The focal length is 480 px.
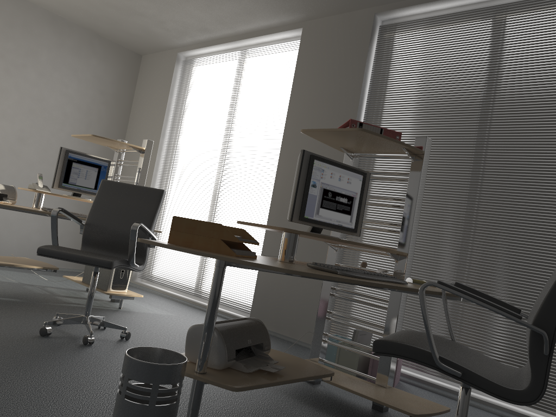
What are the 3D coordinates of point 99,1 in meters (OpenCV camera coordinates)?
(-1.89, -2.19, 5.10)

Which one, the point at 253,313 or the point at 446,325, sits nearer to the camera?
the point at 446,325

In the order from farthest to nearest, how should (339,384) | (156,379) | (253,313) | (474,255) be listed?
(253,313)
(474,255)
(339,384)
(156,379)

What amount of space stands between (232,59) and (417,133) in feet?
8.78

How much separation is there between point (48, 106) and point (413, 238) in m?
4.77

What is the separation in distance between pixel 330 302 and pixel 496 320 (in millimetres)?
1161

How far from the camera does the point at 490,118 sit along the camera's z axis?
3.47m

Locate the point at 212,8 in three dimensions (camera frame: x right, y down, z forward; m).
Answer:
(-0.65, -1.99, 4.79)

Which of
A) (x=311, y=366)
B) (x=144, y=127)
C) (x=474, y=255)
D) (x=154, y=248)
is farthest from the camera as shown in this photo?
(x=144, y=127)

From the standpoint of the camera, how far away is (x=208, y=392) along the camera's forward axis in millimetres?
2458

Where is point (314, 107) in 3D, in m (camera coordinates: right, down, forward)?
(0.33, -0.94, 4.45)

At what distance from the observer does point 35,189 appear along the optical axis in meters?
4.10

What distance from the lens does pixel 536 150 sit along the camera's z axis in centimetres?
323

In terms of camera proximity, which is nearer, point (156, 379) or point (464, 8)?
point (156, 379)

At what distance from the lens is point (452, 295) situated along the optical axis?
85.6 inches

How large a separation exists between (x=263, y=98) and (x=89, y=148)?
2.54 meters

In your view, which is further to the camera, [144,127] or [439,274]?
[144,127]

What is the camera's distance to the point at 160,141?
19.6ft

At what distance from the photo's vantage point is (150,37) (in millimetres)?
5864

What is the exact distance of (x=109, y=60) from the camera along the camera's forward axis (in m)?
6.21

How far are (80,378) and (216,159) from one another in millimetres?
3320

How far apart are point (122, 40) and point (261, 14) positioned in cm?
230

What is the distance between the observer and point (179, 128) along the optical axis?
587 cm
